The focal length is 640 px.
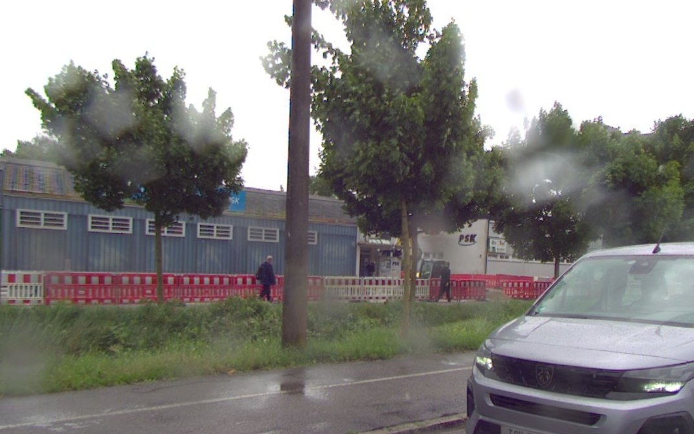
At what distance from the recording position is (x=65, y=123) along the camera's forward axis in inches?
631

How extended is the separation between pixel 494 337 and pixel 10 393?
5.33 meters

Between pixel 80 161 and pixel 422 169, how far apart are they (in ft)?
28.5

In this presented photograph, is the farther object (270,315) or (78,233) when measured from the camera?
(78,233)

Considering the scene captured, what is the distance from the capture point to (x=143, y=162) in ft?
51.8

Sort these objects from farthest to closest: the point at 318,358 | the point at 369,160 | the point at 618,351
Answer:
the point at 369,160 > the point at 318,358 > the point at 618,351

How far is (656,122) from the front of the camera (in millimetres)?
36446

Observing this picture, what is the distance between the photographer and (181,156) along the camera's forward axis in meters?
15.6

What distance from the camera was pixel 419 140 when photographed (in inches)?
457

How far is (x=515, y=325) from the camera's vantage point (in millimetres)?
4955

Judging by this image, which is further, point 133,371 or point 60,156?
point 60,156

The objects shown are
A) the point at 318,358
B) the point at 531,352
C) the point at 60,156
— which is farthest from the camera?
the point at 60,156

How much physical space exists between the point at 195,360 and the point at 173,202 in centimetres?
901

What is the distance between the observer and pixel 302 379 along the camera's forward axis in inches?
318

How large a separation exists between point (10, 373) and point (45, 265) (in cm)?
2382

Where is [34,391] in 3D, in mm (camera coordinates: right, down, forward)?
(-3503, 1884, 7007)

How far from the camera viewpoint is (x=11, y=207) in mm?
28615

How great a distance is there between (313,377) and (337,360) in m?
1.64

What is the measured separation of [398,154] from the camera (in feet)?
36.0

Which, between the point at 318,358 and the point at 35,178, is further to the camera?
the point at 35,178

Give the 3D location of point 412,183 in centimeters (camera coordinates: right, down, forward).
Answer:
(126, -60, 1230)

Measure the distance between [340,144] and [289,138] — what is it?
4.88 ft

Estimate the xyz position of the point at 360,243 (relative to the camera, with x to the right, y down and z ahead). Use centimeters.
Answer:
(89, 169, 4196)
